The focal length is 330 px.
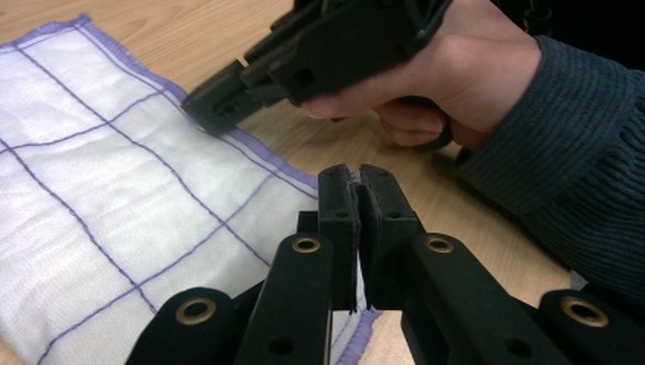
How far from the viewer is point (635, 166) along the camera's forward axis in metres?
0.142

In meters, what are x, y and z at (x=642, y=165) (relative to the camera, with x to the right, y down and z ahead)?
(0.137, -0.008, 0.140)

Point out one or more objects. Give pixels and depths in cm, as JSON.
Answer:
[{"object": "cloth", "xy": [114, 189], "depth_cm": 16.9}]

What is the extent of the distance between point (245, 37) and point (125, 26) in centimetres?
9.2

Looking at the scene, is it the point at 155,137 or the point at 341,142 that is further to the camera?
the point at 341,142

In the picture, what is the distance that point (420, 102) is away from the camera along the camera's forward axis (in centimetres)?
17.3

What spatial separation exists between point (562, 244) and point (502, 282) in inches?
1.48

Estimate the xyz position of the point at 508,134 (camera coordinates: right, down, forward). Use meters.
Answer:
(0.088, -0.023, 0.155)

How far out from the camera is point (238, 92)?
16.5 cm

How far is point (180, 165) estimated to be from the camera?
0.185 metres

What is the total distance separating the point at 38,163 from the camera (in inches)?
6.47

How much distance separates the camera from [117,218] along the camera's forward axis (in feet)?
0.525

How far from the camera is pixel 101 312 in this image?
134 millimetres

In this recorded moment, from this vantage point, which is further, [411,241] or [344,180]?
[344,180]

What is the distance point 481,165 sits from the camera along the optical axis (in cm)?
17.1

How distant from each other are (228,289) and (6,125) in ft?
0.487

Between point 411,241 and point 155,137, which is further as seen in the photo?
point 155,137

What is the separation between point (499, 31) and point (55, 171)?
224 millimetres
